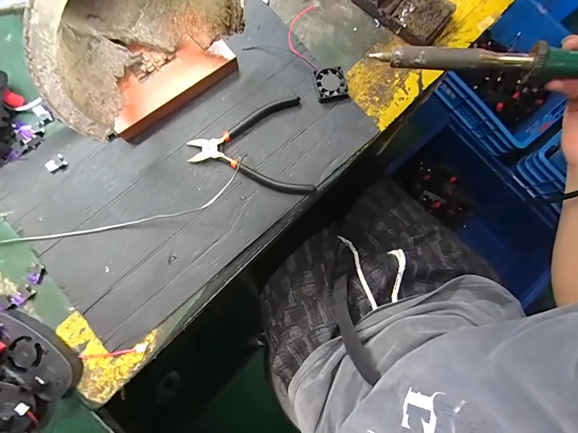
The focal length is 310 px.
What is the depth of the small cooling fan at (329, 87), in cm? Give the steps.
Edge pixels: (328, 67), (335, 100)
Real size across the view ≈ 4.3 cm
Size in the image = √((335 - 328)² + (100 - 67)²) = 34 px
Depth = focal length × real size / size in the image = 310 × 4.3 / 34 = 39.2 cm
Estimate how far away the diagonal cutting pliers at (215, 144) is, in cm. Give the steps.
Edge pixels: (186, 144), (315, 190)
Real size across the view ≈ 16.8 cm
Size in the image = √((315 - 186)² + (190 - 144)²) = 137 px
Depth = focal length × real size / size in the image = 310 × 16.8 / 137 = 38.0 cm
